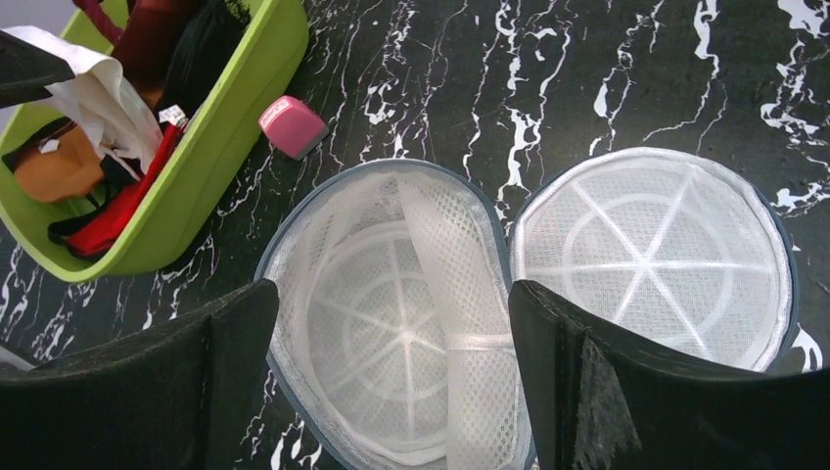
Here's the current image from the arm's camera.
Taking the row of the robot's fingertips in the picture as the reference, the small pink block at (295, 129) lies above it.
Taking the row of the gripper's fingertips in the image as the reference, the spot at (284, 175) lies above it.
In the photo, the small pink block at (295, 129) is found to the left of the gripper.
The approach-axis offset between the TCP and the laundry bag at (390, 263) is 88mm.
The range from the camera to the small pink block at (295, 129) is 364mm.
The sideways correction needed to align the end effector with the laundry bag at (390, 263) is 7mm to the left.
